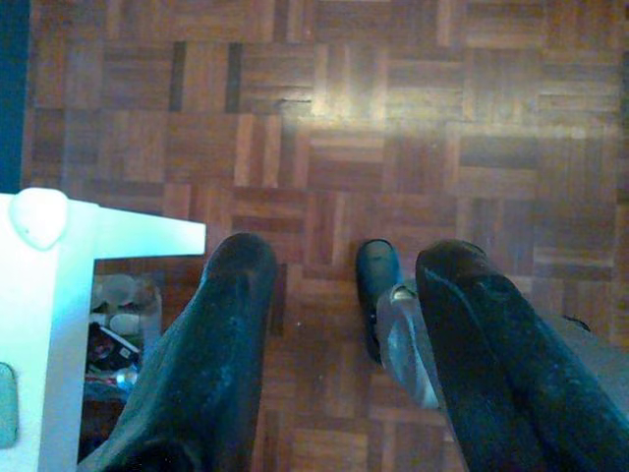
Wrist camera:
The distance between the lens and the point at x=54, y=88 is 0.70 meters.
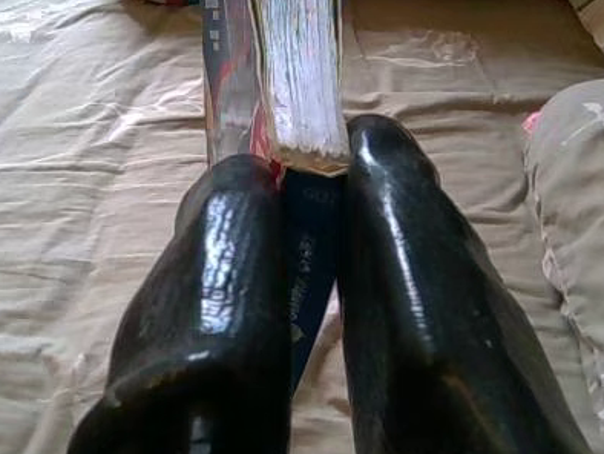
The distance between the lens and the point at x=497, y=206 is 0.60 meters.
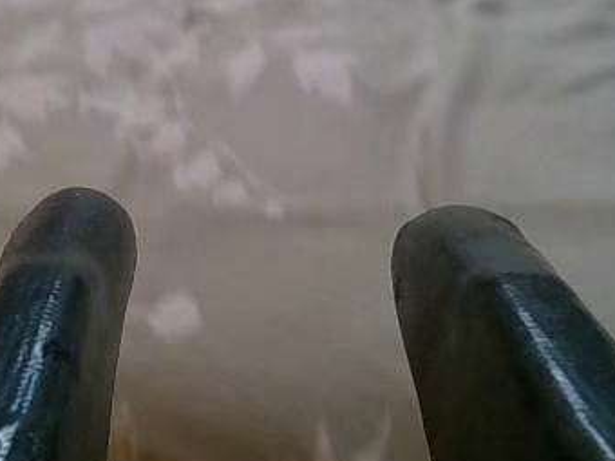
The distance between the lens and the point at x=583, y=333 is 0.07 meters.
